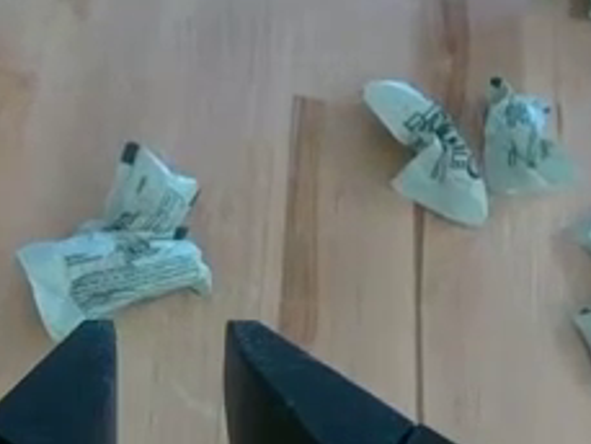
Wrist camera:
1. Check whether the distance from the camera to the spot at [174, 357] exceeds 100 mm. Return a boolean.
true
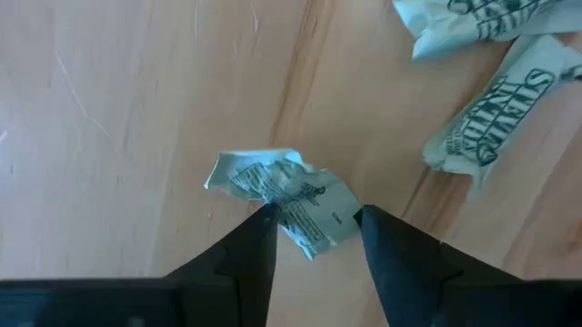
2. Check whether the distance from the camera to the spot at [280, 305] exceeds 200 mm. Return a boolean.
false
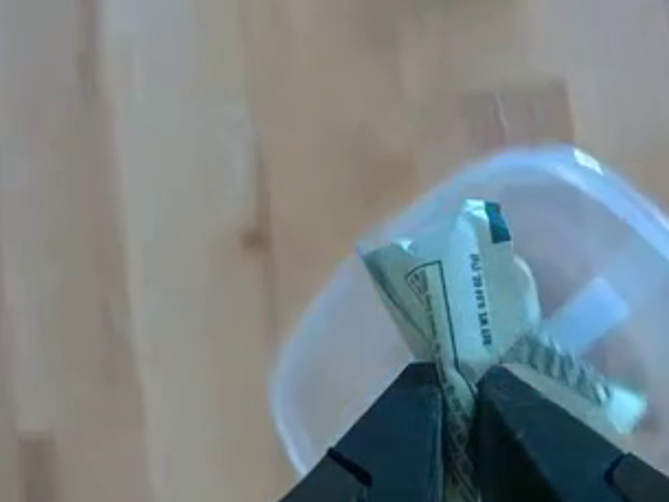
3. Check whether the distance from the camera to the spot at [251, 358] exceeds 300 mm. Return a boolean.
false
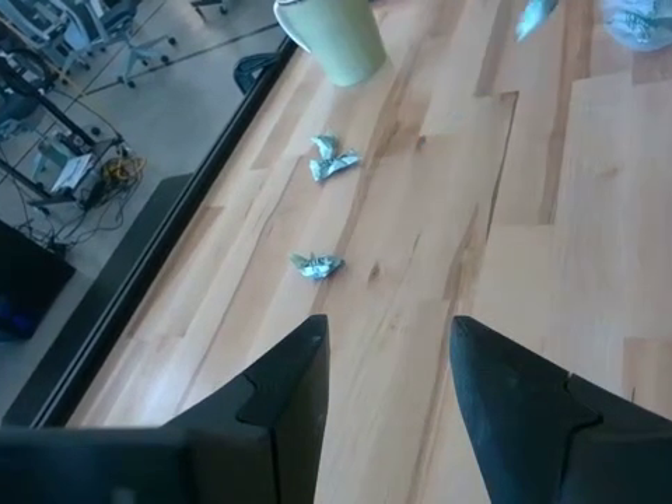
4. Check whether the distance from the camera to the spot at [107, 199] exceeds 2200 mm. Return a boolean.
true
